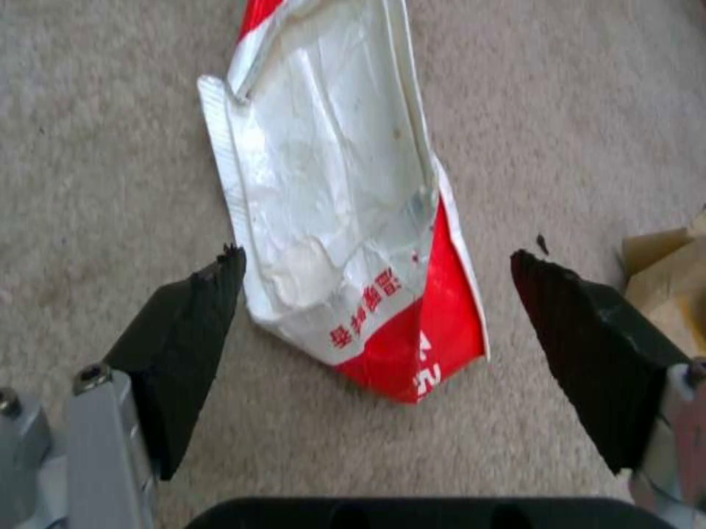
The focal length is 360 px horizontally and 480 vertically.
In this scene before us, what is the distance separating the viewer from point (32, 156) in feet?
0.366

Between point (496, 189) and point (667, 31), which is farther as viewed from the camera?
point (667, 31)

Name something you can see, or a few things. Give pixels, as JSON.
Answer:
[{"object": "red-and-white wrapper", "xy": [346, 214]}]

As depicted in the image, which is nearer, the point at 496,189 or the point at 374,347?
the point at 374,347

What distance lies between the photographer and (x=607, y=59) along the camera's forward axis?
400 mm

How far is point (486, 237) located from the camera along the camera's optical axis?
21.3 centimetres

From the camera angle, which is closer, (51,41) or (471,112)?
(51,41)

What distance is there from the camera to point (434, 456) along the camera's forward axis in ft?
0.514

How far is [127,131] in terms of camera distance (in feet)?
0.419

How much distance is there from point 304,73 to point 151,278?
0.261ft

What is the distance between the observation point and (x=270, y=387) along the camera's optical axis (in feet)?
0.427

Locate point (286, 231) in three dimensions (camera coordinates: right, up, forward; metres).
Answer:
(-0.026, 0.010, 0.139)

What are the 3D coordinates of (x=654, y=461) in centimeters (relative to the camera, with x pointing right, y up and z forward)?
(6.5, -3.1, 7.6)

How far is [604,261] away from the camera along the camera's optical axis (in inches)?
10.82

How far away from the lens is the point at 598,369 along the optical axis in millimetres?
90

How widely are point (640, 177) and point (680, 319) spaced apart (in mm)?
159

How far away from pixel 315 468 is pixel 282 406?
0.021m

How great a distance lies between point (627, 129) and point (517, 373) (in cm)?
30.6
